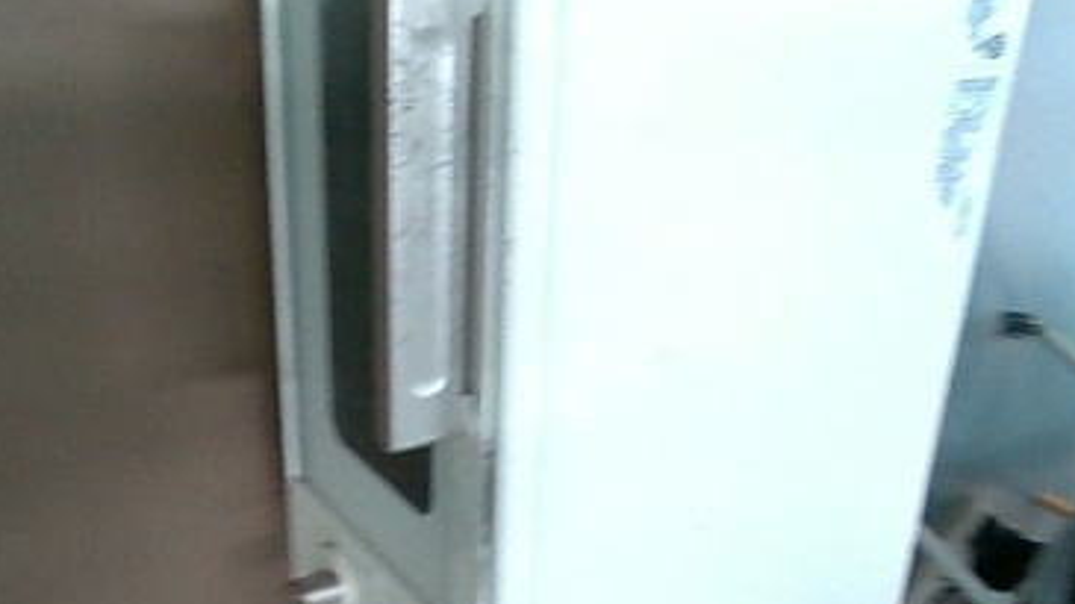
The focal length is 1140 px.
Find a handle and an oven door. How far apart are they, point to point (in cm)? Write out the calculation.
Handle: pixel (416, 192), depth ~ 30.1 cm
Oven door: pixel (346, 110), depth ~ 38.7 cm
Offset across the image ~ 5.8 cm
Depth offset = 38.7 - 30.1 = 8.6 cm
Straight-line distance = sqrt(offset across the image**2 + depth offset**2) = sqrt(5.8**2 + 8.6**2) = 10.4 cm
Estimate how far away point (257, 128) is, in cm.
46.6
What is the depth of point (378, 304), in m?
0.321
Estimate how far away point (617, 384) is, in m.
0.346
